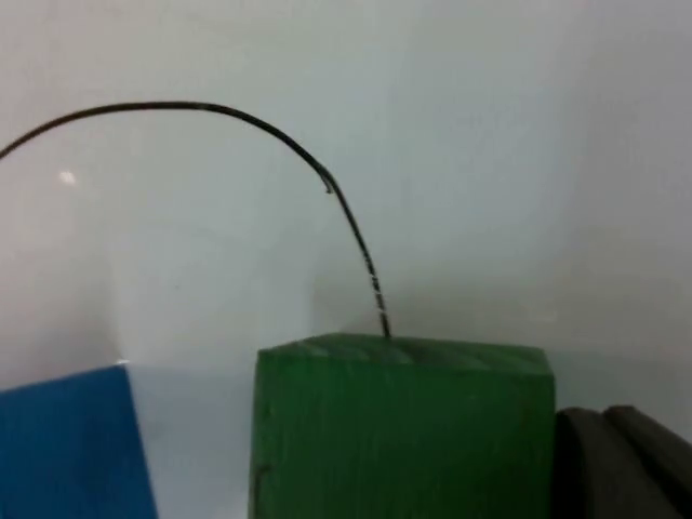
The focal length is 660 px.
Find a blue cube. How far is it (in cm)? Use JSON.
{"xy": [65, 448], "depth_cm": 14.4}
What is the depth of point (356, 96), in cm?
16.0
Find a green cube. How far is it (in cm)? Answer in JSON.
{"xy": [400, 434], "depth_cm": 10.7}
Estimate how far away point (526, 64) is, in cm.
15.0
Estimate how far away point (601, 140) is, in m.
0.15
